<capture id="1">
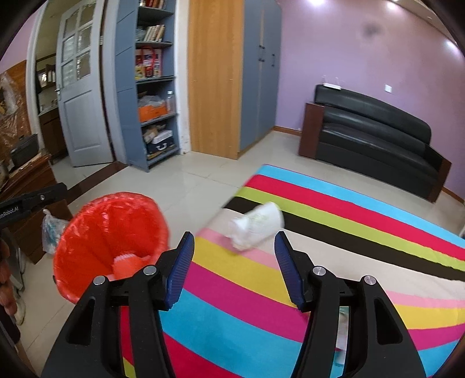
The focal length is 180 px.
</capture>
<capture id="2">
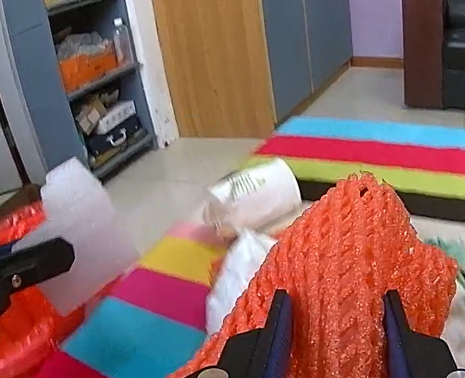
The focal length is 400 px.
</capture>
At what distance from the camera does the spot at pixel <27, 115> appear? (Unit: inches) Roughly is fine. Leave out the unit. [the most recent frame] 61
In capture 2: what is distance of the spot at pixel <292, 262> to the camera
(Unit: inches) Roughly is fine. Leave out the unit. 5
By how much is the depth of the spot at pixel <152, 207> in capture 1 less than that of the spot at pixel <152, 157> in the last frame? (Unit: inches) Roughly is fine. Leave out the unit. 56
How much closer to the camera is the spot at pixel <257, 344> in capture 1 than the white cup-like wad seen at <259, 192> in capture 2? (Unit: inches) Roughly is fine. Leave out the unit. 8
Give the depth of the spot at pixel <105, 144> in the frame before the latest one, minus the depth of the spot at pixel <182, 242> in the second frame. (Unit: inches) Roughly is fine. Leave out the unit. 40
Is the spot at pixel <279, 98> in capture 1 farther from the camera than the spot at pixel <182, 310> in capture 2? Yes
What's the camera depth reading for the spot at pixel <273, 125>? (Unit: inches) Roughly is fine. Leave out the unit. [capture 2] 63
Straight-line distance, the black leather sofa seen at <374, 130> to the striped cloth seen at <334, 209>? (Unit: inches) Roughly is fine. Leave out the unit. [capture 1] 72
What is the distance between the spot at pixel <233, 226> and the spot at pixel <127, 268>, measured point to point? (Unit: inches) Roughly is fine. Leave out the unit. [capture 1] 10
